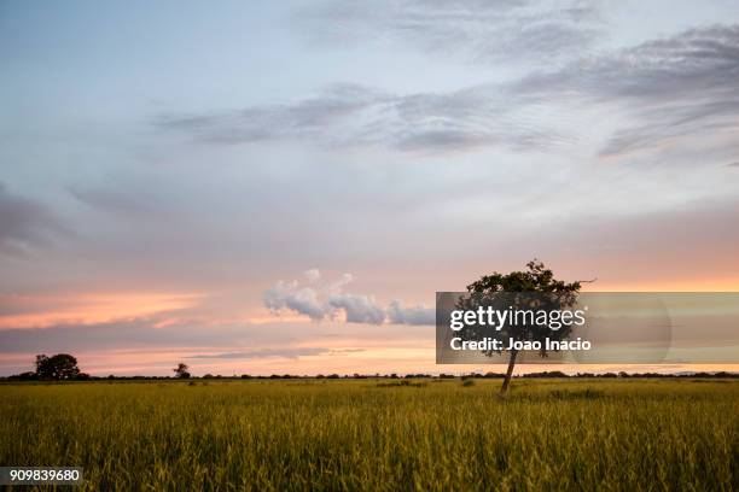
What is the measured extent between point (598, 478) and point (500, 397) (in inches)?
761

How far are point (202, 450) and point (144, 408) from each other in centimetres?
1255

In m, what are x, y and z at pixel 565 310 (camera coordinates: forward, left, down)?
(29.00, -9.83, 3.24)

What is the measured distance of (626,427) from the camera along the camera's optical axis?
11.0m

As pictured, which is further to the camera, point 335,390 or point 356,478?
point 335,390

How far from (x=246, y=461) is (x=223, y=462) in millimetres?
743

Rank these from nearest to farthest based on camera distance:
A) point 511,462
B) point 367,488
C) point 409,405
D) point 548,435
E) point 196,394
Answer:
point 367,488, point 511,462, point 548,435, point 409,405, point 196,394

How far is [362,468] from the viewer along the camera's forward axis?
6730mm

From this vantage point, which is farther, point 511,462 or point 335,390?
point 335,390

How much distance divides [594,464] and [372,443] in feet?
9.84

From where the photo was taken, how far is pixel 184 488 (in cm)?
660

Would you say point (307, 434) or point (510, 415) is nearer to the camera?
point (307, 434)

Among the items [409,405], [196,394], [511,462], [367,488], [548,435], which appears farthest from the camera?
[196,394]

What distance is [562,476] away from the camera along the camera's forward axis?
681 cm

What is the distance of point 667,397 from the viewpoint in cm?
2855

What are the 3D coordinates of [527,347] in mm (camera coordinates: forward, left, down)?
(29484, -8028, 5198)

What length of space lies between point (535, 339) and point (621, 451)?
21626 mm

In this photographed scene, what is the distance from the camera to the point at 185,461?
320 inches

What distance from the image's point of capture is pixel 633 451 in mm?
8312

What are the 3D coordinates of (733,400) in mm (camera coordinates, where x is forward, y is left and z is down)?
(24219, -15235, 6493)

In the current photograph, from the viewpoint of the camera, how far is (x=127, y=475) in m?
7.15

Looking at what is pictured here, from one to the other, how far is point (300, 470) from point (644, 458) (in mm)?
4767

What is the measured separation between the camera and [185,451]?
888cm
